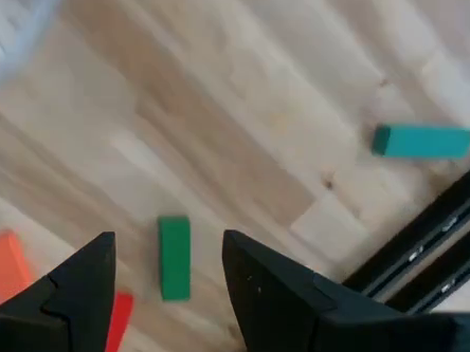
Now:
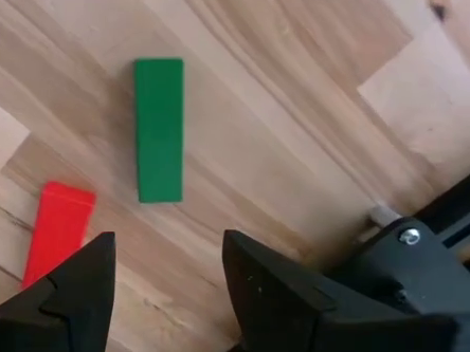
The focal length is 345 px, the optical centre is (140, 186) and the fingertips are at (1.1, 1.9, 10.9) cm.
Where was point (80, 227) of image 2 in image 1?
[126, 320]
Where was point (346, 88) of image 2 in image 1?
[284, 226]
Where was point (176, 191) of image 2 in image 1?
[186, 291]
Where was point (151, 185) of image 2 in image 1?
[169, 287]
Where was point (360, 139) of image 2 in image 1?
[295, 253]
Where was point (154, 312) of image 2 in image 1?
out of view
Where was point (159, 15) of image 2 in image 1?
[171, 191]
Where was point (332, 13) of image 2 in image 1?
[272, 189]
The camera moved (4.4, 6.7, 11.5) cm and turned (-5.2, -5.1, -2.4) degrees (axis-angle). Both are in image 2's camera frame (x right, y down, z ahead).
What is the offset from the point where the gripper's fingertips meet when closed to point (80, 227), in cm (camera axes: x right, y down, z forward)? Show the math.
Match in image 1: (126, 320)
Lens distortion: small
Corrected for the turn = (126, 320) rotated by (5.2, 5.1, 2.4) degrees = (152, 285)
Disparity in x = 152 - 80 = 72 px
Pixels from centre = 152 - 140 = 12 px
Depth = (focal length · move right - pixels from centre · move ahead) / disparity = (345 · 4.4 - 12 · 11.5) / 72 = (1518 - 138) / 72 = 1380 / 72 = 19.2 cm
Right of the camera = (x - centre x) · depth / focal length = (80 - 140) · 19.2 / 345 = -3.3 cm
Down from the camera = (y - centre y) · depth / focal length = (227 - 186) · 19.2 / 345 = 2.3 cm
Offset = (right, down, depth) - fingertips = (-3.3, 2.3, 19.2) - (1.1, 1.9, 10.9) = (-4.4, 0.4, 8.3) cm
Is that point where the fingertips would close? no
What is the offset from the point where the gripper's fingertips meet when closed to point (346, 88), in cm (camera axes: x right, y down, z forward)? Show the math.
Match in image 1: (284, 226)
Lens distortion: small
Corrected for the turn = (284, 226) rotated by (5.2, 5.1, 2.4) degrees = (319, 202)
Disparity in y = 202 - 88 = 114 px
Pixels from centre = 202 - 186 = 16 px
Depth = (focal length · move down - pixels from centre · move ahead) / disparity = (345 · 6.7 - 16 · 11.5) / 114 = (2311.5 - 184) / 114 = 2127.5 / 114 = 18.7 cm
Right of the camera ≈ 11.3 cm
Down from the camera ≈ -5.4 cm
Offset = (right, down, depth) - fingertips = (11.3, -5.4, 18.7) - (1.1, 1.9, 10.9) = (10.2, -7.3, 7.8) cm
Is that point where the fingertips would close? no
